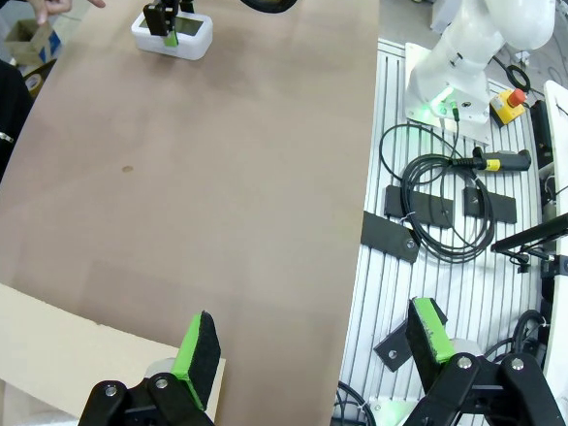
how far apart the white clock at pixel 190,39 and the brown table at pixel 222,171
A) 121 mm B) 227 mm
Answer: B
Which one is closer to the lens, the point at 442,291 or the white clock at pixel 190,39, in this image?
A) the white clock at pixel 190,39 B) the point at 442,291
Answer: A
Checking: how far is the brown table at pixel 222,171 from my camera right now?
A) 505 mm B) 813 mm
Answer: A
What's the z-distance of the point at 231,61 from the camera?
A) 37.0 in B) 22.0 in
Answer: B
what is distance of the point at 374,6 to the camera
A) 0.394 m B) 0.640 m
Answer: B
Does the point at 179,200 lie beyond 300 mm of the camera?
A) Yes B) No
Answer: A
